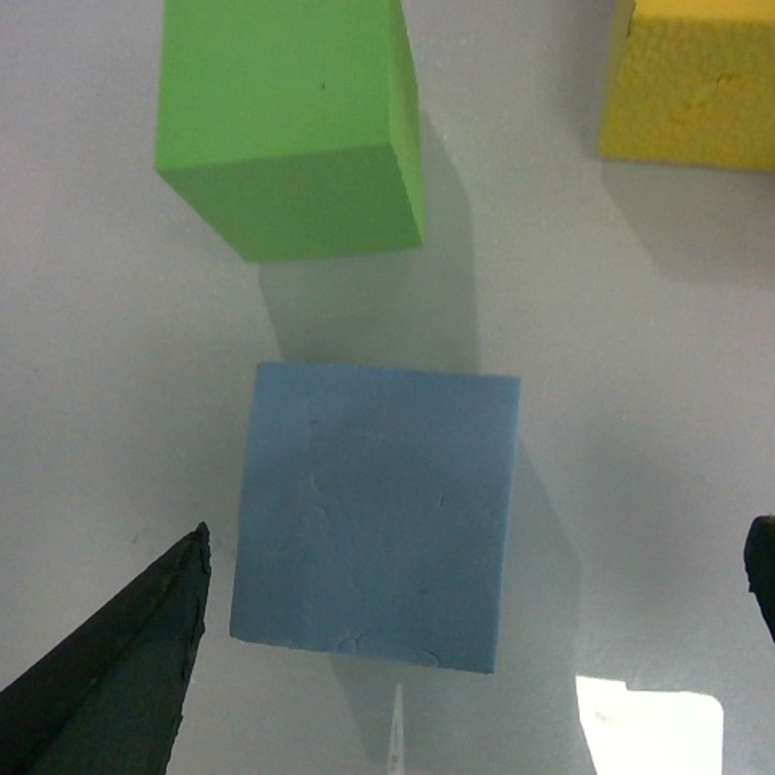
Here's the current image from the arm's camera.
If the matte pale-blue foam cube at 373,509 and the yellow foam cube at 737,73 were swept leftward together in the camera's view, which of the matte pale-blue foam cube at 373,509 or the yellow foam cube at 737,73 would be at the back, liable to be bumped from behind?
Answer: the yellow foam cube
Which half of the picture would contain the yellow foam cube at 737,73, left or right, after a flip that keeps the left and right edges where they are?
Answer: right
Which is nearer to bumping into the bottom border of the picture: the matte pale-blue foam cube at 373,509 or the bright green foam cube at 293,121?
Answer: the matte pale-blue foam cube
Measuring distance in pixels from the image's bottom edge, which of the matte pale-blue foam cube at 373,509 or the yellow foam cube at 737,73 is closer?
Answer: the matte pale-blue foam cube
